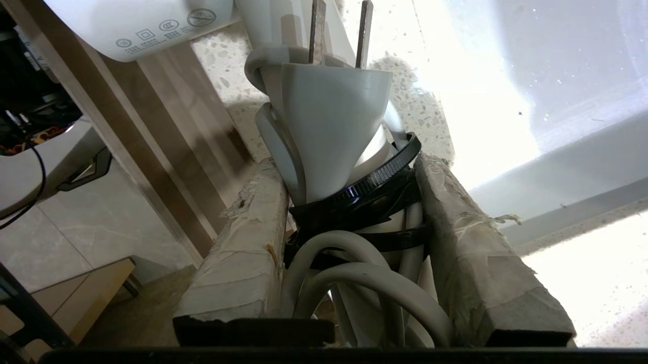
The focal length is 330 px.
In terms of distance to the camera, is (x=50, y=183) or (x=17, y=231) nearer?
(x=50, y=183)

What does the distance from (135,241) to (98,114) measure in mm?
851

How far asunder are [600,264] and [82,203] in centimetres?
140.9

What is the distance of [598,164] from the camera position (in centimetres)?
31.3

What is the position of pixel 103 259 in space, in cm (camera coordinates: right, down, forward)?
(-88.4, 29.9, 127.4)

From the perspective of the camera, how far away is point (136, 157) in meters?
0.608

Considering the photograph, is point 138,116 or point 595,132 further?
point 138,116

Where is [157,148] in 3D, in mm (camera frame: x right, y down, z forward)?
(-351, -74, 671)

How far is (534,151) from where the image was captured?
1.205 ft

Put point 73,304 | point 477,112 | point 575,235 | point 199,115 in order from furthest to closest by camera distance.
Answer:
point 73,304, point 199,115, point 477,112, point 575,235

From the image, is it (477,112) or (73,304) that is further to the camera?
(73,304)

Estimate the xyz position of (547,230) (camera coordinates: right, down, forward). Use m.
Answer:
(0.183, 0.039, 0.268)

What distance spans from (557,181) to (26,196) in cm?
114.4

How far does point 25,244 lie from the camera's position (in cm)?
121.1

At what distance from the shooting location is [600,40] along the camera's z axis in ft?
1.114

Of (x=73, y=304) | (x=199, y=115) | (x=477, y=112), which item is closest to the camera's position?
(x=477, y=112)

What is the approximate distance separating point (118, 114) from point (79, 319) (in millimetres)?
788

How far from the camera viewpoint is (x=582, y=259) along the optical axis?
269 millimetres

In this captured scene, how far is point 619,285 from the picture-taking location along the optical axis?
283mm

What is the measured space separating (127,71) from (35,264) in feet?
3.561

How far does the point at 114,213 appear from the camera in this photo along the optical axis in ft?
3.866

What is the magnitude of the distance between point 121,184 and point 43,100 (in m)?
0.388

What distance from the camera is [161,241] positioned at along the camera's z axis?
125.0 cm
